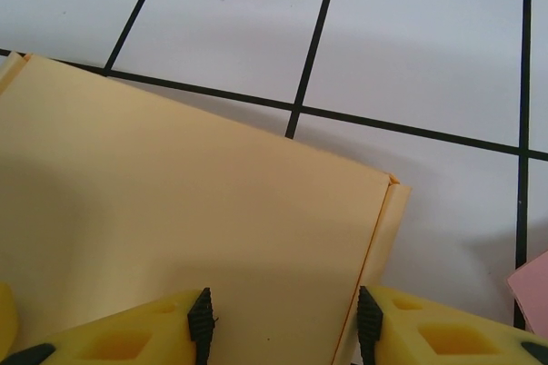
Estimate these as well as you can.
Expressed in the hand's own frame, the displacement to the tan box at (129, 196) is 4.7 cm to the left, 1.8 cm up and 2.7 cm forward.
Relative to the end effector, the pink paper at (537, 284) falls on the right.
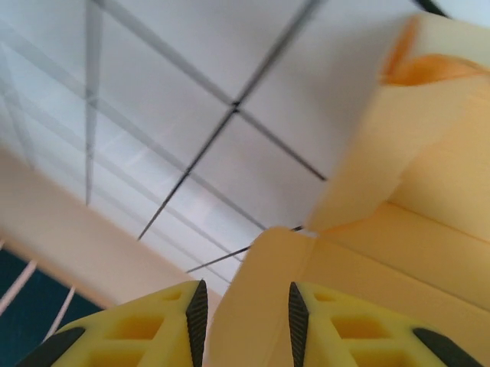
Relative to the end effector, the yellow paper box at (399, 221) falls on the right.
